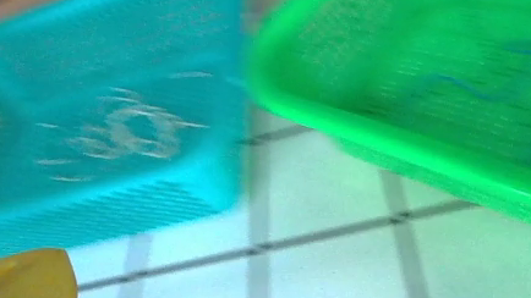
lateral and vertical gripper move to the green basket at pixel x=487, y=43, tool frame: 15 centimeters to the right and 7 centimeters down
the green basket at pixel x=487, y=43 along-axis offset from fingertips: 30 centimeters
